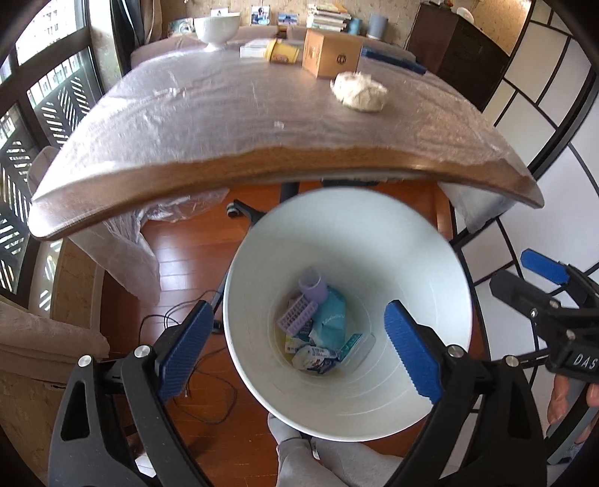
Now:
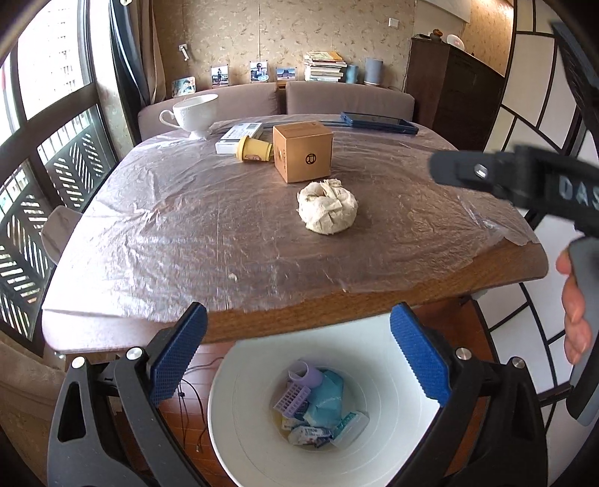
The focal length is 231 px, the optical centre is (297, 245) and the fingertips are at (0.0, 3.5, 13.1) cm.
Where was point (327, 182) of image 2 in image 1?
[359, 74]
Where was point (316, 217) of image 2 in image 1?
[356, 90]
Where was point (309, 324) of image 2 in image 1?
[363, 164]
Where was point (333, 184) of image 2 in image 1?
[365, 76]
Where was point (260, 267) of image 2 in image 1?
[304, 121]
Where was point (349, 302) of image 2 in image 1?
[394, 155]
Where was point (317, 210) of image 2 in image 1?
[358, 85]
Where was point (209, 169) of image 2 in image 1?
[233, 65]
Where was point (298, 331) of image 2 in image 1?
[351, 174]
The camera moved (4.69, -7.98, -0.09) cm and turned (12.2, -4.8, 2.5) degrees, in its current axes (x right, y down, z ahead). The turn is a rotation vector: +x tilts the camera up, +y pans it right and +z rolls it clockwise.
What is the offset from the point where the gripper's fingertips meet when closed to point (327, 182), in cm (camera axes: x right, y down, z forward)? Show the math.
In image 1: (359, 74)
Lens distortion: too large to triangulate
Depth ~ 21.7 cm
Right of the camera = (x - centre x) * depth / focal length = (327 - 297) * 21.7 / 231 = 2.8 cm
Down from the camera = (y - centre y) * depth / focal length = (182 - 245) * 21.7 / 231 = -5.9 cm
Offset = (right, down, depth) - fingertips = (2.8, -5.9, 21.7) - (0.0, 3.5, 13.1) = (2.8, -9.4, 8.6) cm
Is that point where the fingertips would close? no
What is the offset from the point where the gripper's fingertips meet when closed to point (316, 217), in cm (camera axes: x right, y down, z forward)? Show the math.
In image 1: (356, 90)
Lens distortion: too large to triangulate
Depth ~ 19.1 cm
Right of the camera = (x - centre x) * depth / focal length = (316 - 297) * 19.1 / 231 = 1.6 cm
Down from the camera = (y - centre y) * depth / focal length = (217 - 245) * 19.1 / 231 = -2.3 cm
Offset = (right, down, depth) - fingertips = (1.6, -2.3, 19.1) - (0.0, 3.5, 13.1) = (1.6, -5.8, 6.0) cm
Is that point where the fingertips would close? no
